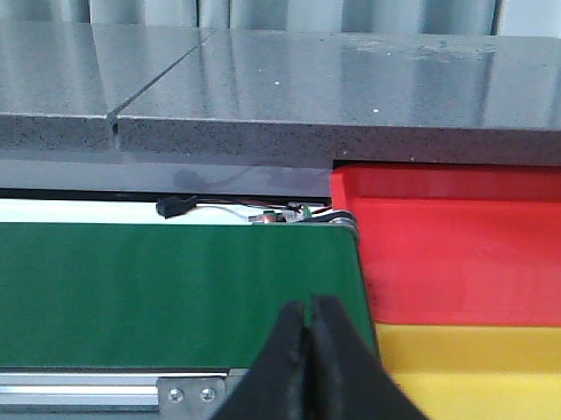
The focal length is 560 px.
(1) What depth would a depth sensor at the camera report for the spot at (80,195)? Use meters. Just the number.
Solution: 0.623
(2) Please compute the straight-line distance between the spot at (540,216) and the spot at (110,311). Use meters. Just the number.
Solution: 0.434
(3) Between the spot at (190,269) and the spot at (80,195), how far is it? Use meters. Just the number.
Solution: 0.311
(4) Which is farther away in this picture, the spot at (190,269) or the spot at (449,203)?
Solution: spot at (449,203)
